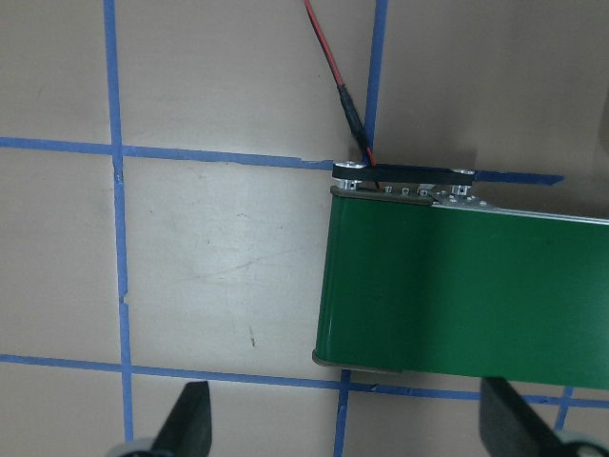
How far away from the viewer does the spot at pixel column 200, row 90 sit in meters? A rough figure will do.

0.41

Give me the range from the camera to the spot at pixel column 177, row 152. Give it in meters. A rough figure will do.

0.42

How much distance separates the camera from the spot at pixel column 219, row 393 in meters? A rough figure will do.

0.49

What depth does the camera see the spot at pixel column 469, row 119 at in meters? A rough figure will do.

0.41

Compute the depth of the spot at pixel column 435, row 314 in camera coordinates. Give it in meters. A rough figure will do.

0.38

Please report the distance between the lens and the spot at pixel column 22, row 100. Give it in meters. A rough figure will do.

0.41

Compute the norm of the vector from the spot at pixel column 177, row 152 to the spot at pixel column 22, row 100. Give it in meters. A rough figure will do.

0.15

